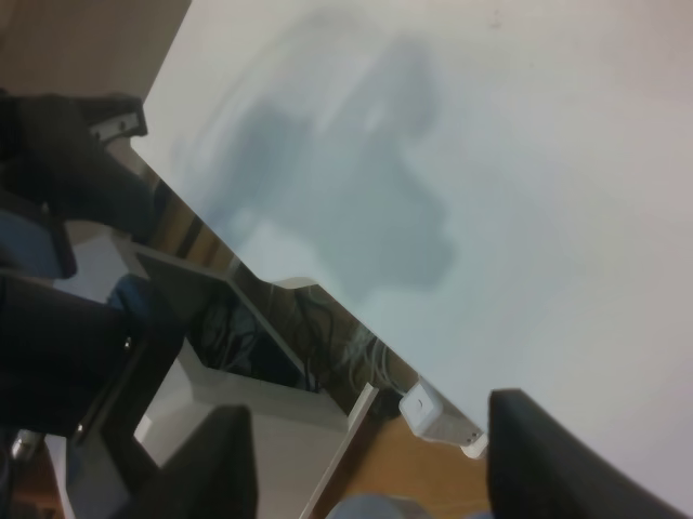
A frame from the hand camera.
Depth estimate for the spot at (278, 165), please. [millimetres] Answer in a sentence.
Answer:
The range from the camera to the spot at (278, 165) is 488 mm.
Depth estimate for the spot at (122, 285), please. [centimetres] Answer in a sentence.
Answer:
Looking through the camera, the spot at (122, 285) is about 50.1 cm away.
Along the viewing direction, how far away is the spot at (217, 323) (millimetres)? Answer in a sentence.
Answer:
The camera is separated from the spot at (217, 323) by 1832 mm.
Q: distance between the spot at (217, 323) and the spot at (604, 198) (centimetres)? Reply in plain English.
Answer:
Straight-line distance, the spot at (217, 323) to the spot at (604, 198): 163.5 cm.
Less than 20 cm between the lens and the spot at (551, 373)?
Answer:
no
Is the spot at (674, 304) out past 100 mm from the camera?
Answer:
yes
